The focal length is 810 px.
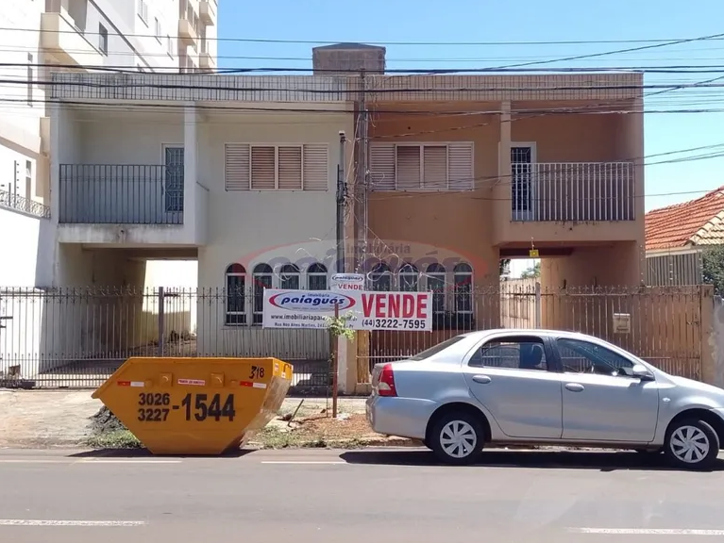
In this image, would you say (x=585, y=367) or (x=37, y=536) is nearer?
(x=37, y=536)

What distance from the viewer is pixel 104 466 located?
9.13 m

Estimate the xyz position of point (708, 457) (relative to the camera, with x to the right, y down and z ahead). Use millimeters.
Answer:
(3813, 2052, 8968)

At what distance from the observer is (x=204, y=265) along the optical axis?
60.9 ft

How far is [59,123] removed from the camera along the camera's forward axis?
17648 millimetres

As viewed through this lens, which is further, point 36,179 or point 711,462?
point 36,179

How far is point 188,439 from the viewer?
9950 mm

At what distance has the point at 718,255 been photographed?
17152 mm

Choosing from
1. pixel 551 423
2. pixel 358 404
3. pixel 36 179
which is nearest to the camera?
pixel 551 423

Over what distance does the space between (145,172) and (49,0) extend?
1111cm

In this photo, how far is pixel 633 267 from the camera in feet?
58.4

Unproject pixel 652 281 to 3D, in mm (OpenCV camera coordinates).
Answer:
(7438, 253, 20827)

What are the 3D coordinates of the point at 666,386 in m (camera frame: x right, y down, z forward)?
(3.37, 1.27, 9.01)

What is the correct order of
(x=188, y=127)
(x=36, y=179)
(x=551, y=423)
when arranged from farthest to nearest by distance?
(x=36, y=179) → (x=188, y=127) → (x=551, y=423)

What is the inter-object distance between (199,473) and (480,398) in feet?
10.3

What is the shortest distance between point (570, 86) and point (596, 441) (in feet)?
34.5

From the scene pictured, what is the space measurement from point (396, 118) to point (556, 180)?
13.2 ft

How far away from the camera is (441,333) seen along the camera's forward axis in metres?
18.3

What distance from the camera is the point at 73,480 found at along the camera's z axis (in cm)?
818

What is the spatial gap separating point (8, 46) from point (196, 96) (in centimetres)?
862

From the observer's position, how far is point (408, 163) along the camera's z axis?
19398 millimetres

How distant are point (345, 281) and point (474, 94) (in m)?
6.08
